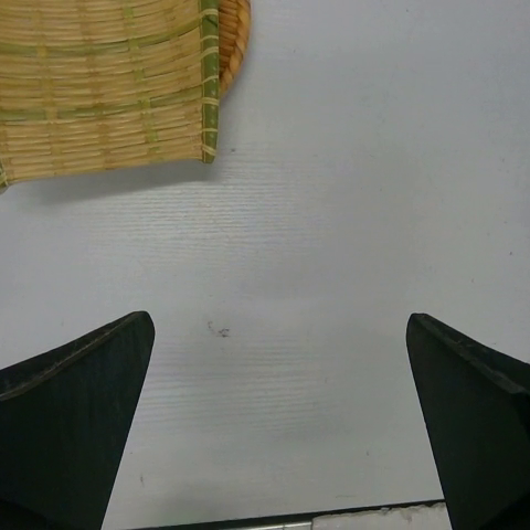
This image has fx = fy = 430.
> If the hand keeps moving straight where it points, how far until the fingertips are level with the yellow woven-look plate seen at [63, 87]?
16.0 cm
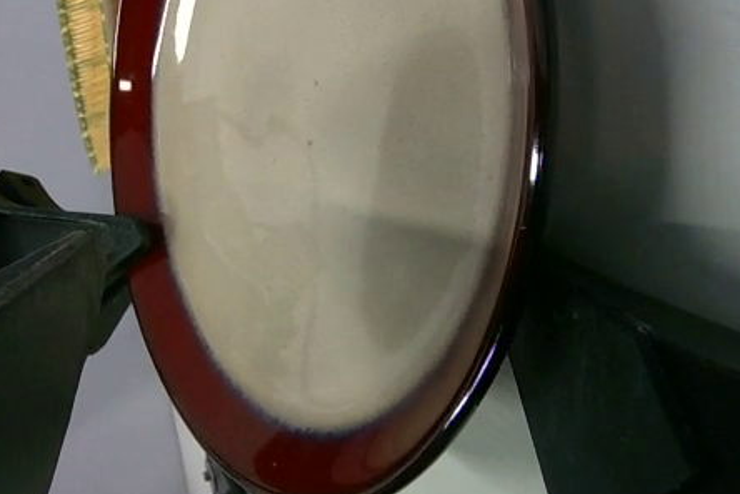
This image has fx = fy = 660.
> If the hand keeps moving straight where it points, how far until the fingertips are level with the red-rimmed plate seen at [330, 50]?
5.2 cm
